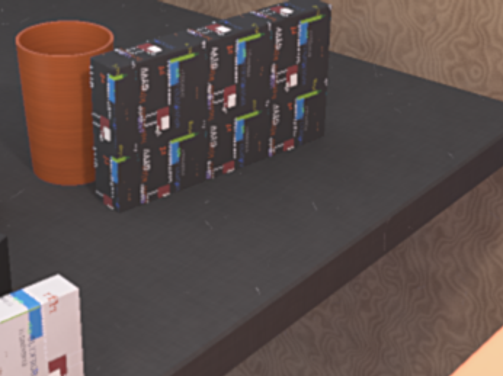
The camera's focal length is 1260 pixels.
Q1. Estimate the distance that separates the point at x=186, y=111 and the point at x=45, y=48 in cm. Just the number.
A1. 10.8

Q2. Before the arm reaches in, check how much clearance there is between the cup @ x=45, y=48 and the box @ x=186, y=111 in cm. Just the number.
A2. 1.7

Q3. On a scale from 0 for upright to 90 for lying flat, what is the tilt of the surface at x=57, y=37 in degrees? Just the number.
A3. 3

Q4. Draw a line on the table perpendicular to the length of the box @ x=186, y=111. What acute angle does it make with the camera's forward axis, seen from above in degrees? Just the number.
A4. 41

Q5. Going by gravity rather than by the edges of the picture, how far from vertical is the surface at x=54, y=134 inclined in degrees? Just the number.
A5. 3

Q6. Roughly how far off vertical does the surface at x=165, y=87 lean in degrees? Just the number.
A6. 0

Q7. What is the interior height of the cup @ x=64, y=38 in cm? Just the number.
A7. 8.3

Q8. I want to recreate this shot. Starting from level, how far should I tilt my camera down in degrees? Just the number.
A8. 28

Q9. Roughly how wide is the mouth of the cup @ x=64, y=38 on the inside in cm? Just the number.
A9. 5.8

